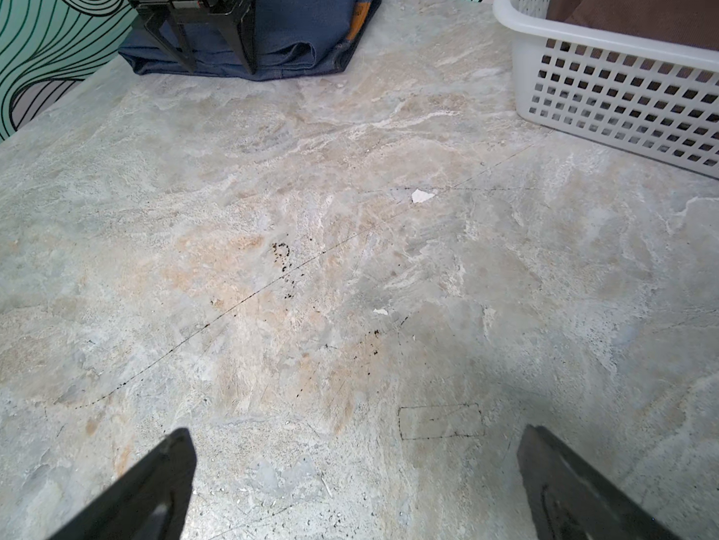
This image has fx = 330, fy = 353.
- What's the camera depth reading for the table at column 330, row 271?
- 28.6 centimeters
- The folded trousers at column 304, row 31 — depth?
- 40.1 centimeters
- farther from camera: the point at column 690, row 478 than the point at column 347, row 71? Reply YES or NO.
- NO
- What is the distance between the camera and the point at column 651, row 78?
- 22.9 centimeters
